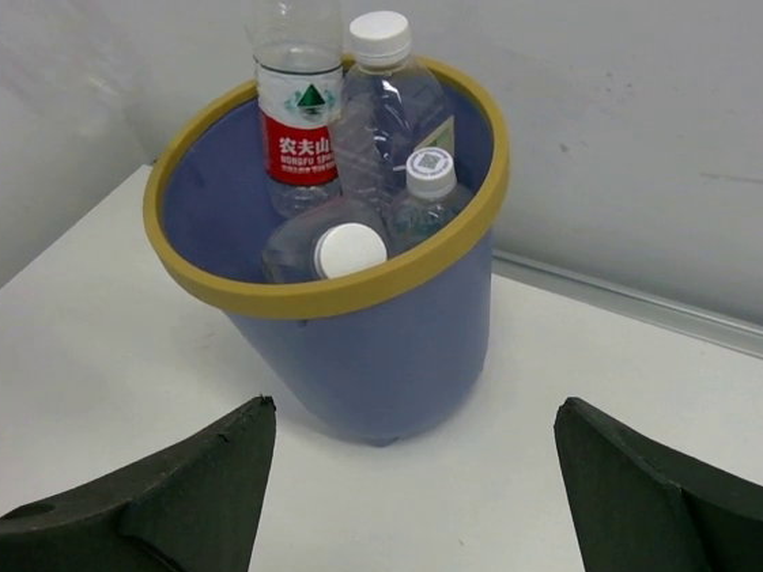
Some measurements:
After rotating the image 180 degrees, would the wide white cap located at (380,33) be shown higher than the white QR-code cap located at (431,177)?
No

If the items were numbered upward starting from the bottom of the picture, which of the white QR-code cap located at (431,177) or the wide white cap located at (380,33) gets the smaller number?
The white QR-code cap

